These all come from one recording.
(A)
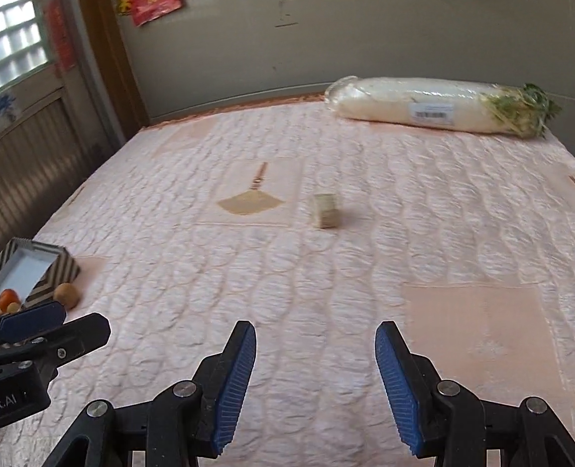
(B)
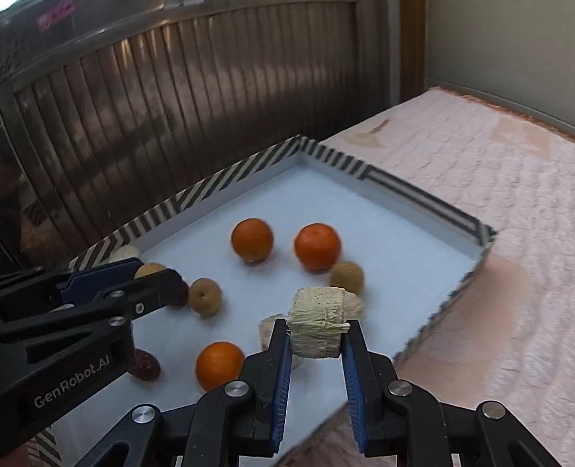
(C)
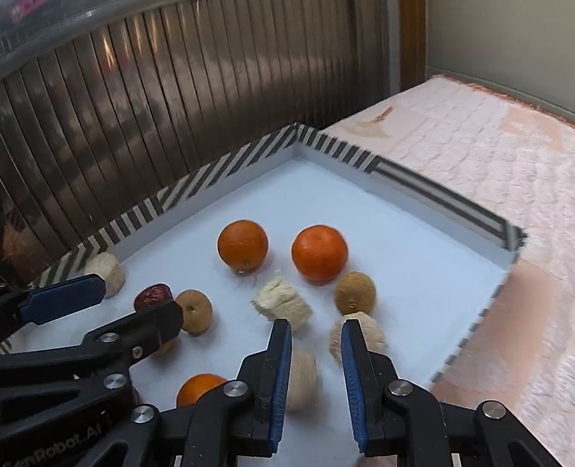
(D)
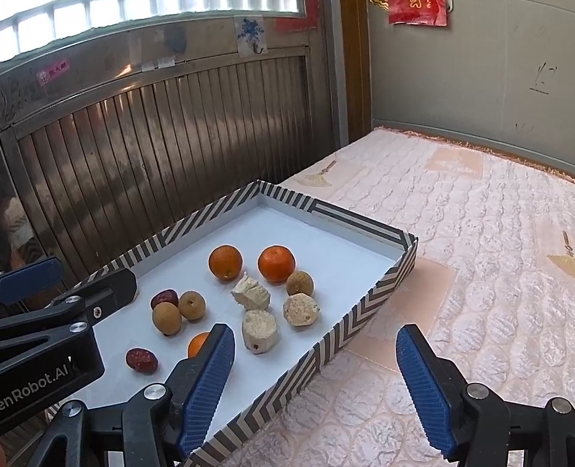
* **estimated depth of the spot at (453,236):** 12.3 inches.
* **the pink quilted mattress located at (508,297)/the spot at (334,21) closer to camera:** The pink quilted mattress located at (508,297).
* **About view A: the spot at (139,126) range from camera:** 31.3 inches.
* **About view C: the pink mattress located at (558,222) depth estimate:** 7.5 inches.
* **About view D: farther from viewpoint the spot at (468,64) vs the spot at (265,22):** The spot at (468,64).
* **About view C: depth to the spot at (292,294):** 6.0 inches.
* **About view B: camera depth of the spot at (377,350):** 6.7 inches.
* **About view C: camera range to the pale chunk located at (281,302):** 5.9 inches.
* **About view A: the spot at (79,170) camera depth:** 25.4 inches.
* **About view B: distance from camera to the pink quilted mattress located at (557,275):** 7.1 inches.
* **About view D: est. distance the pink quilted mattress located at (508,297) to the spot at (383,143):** 17.2 inches.
